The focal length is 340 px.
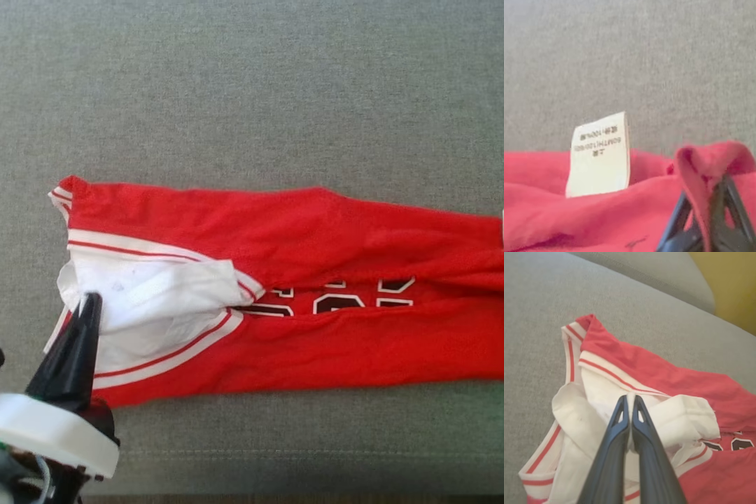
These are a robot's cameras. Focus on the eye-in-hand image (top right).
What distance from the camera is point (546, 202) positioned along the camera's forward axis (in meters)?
0.15

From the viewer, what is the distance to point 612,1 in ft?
0.83

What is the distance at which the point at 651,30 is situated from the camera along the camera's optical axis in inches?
8.51

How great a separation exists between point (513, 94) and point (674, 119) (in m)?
0.12

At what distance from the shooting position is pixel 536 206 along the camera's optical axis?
15.1cm

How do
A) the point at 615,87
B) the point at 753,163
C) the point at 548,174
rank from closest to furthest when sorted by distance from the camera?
the point at 753,163 → the point at 548,174 → the point at 615,87

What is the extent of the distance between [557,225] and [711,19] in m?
0.14

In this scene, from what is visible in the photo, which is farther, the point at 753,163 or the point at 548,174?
the point at 548,174

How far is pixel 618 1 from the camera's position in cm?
24.8

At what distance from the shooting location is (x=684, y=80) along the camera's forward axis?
0.601 ft

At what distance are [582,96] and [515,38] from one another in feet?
0.33

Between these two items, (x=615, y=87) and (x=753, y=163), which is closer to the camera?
(x=753, y=163)

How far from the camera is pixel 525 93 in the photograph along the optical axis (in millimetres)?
235

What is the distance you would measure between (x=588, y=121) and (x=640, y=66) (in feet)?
0.14

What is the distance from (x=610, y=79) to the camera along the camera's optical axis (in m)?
0.21

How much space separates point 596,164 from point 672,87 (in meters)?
0.07

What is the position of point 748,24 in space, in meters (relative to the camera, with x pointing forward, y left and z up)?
(0.185, -0.065, 0.056)

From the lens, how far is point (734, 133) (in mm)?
155

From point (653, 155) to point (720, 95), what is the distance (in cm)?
4.8

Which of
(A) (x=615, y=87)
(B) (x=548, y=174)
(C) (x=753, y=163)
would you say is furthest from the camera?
(A) (x=615, y=87)

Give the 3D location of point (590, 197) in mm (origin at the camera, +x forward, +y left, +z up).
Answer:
(132, 14, -27)

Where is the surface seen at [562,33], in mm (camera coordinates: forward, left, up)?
(255, 44, 62)
